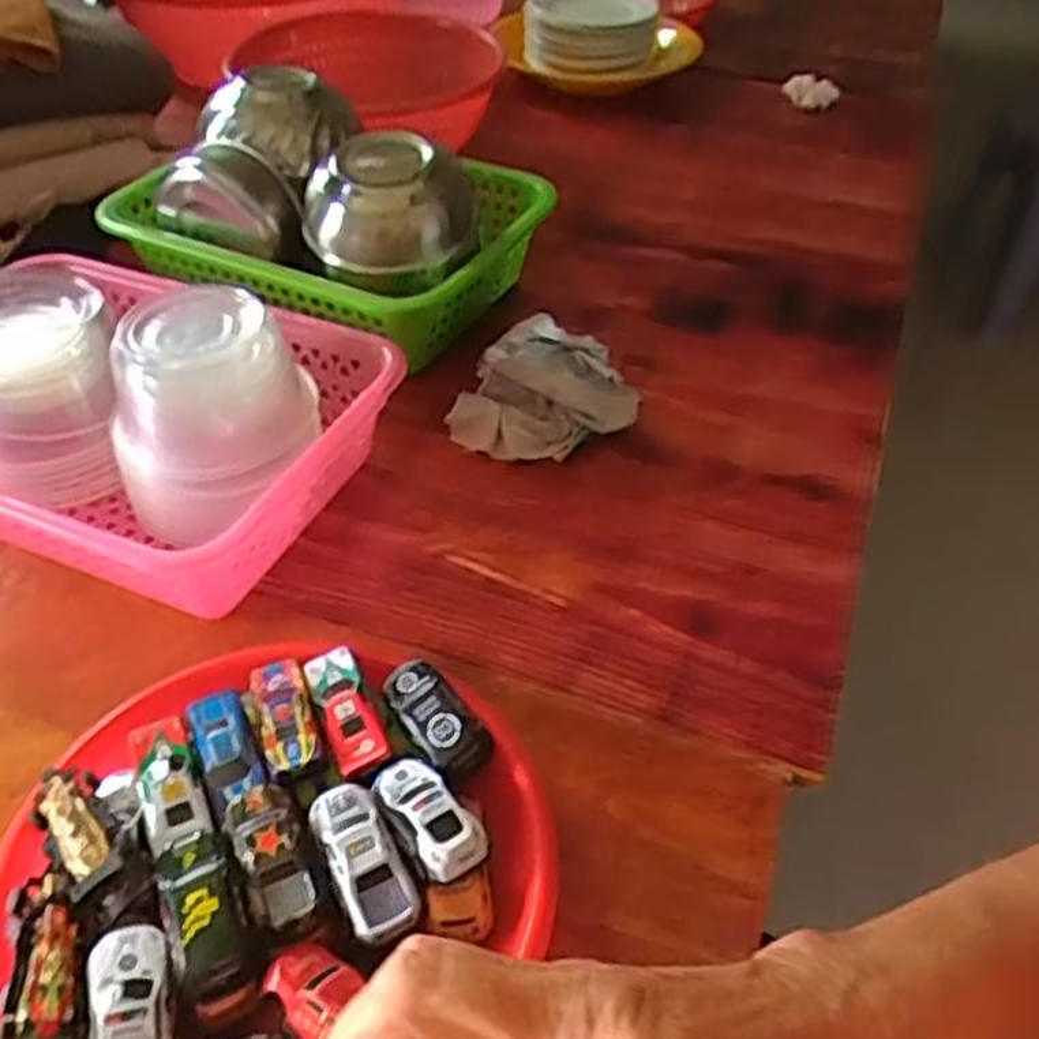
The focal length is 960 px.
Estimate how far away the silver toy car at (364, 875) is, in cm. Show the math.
Endpoints: (329, 788), (398, 939)
Actual size ≈ 6.7 cm
Size in the image = √((398 − 329)² + (939 − 788)²) = 166 px
Distance = focal length × actual size / size in the image = 960 × 6.7 / 166 = 38.7 cm
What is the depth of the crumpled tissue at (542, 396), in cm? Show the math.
Endpoints: (445, 417), (638, 417)
Actual size ≈ 12.7 cm
Size in the image = 638 − 445 = 193 px
Distance = focal length × actual size / size in the image = 960 × 12.7 / 193 = 63.2 cm
